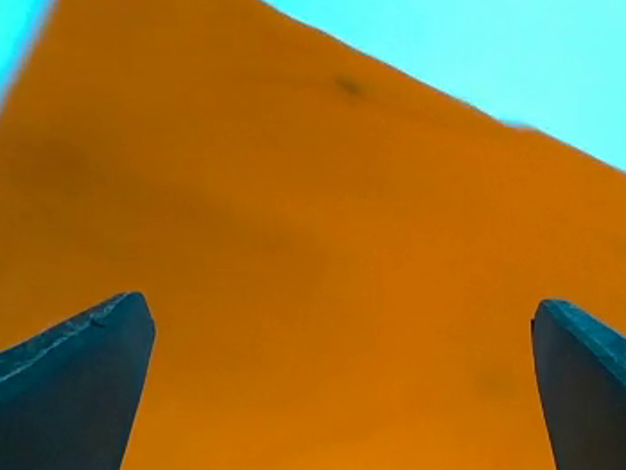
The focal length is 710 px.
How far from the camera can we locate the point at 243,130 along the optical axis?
0.27 m

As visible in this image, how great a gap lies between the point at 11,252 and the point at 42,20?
0.08 metres

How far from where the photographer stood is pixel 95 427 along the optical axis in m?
0.13

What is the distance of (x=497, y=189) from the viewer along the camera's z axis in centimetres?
28.3

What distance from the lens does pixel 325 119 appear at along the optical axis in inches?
10.60

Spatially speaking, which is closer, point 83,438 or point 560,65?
point 83,438

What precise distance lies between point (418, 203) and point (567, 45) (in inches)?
3.56

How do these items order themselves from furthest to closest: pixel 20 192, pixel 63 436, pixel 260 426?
pixel 260 426
pixel 20 192
pixel 63 436

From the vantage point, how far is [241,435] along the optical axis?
27.6 cm

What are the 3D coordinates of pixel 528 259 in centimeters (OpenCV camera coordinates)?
(9.0, 1.0, 28.8)

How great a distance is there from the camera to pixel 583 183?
289 millimetres

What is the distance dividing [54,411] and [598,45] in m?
0.26

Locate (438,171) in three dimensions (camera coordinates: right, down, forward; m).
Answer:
(0.050, -0.025, 0.278)

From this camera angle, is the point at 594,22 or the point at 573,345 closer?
the point at 573,345

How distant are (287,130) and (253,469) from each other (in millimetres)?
133

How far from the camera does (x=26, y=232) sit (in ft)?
0.84

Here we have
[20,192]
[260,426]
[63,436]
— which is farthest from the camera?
[260,426]

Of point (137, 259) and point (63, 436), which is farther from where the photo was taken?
point (137, 259)

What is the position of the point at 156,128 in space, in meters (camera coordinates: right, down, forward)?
(-0.056, -0.039, 0.260)

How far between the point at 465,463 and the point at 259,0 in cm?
20.4

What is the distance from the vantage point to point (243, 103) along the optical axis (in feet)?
0.87

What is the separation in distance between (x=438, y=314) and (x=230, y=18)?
0.14 m

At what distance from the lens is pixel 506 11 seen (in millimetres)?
277
